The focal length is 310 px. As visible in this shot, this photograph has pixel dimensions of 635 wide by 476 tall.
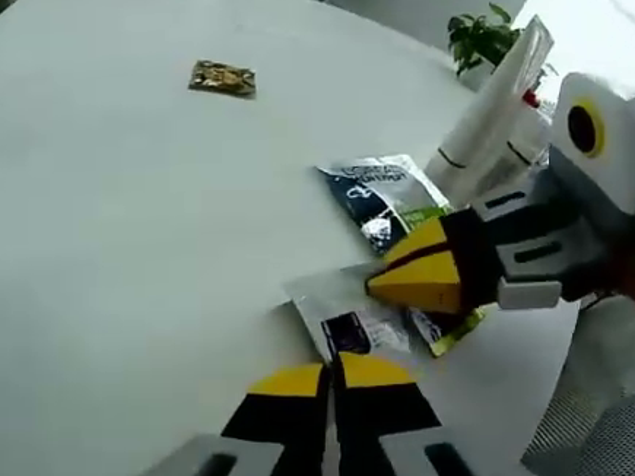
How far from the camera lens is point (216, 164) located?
0.618 feet

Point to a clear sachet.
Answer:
(337,319)

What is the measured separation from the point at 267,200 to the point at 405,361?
122 mm

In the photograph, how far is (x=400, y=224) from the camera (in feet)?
0.703

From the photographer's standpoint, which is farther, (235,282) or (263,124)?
(263,124)

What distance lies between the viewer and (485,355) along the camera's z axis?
174mm

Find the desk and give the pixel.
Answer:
(67,231)

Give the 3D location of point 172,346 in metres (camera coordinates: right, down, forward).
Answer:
(-0.060, 0.046, 0.114)

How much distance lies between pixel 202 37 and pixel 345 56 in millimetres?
259

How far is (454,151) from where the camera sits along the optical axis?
0.251m

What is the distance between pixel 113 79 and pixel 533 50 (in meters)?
0.357

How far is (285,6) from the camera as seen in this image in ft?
2.060

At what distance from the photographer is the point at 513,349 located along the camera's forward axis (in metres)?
0.186

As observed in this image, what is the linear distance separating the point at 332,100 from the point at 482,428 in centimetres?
33.1

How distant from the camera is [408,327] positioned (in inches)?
6.55

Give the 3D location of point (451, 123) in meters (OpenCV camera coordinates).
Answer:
(0.224, -0.188, 0.454)

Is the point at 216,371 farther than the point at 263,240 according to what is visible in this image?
No

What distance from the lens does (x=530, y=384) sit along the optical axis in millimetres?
170

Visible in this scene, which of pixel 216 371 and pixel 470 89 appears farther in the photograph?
pixel 470 89
